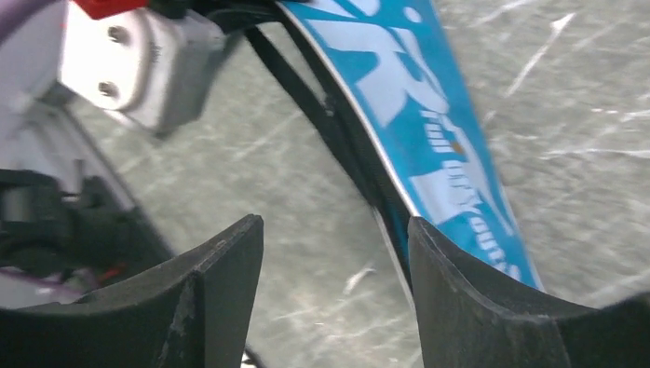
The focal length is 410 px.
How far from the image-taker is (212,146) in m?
0.481

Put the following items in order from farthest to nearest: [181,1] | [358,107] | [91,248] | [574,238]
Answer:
[91,248] → [574,238] → [358,107] → [181,1]

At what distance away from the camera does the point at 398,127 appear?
0.246 meters

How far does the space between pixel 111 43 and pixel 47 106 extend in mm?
598

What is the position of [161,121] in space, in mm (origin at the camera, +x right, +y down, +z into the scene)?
(-57, -22, 145)

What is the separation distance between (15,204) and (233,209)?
189 mm

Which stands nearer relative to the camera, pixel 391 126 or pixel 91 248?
pixel 391 126

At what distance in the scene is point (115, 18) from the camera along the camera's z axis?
0.131 meters

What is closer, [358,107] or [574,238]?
[358,107]

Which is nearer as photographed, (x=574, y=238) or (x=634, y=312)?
(x=634, y=312)

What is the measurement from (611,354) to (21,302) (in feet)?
2.167

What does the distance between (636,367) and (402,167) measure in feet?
0.668

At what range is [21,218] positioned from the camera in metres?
0.366

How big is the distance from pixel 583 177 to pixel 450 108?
13.1 cm

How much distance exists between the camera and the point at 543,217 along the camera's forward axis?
0.319 m

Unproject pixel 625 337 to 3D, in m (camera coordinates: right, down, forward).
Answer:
(0.027, 0.014, 0.035)

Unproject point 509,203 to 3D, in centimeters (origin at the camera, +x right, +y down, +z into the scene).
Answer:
(15.6, 1.7, 33.2)

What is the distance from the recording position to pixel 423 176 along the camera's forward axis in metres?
0.239

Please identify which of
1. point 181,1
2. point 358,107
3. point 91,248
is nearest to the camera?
point 181,1

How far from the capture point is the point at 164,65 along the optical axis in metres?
0.134

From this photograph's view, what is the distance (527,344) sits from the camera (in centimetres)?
4.8

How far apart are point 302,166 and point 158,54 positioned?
294 millimetres

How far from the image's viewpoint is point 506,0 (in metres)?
0.379
